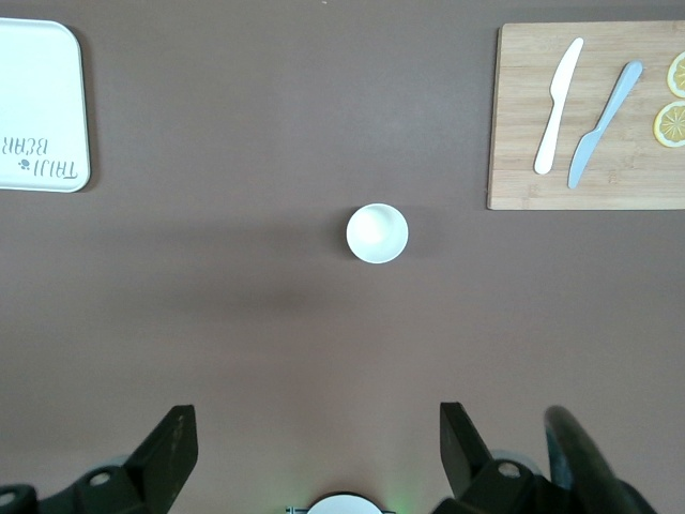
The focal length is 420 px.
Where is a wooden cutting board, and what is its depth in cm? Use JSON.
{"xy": [514, 118], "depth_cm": 55.2}
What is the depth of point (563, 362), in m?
0.640
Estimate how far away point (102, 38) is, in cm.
54.6
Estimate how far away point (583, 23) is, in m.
0.527
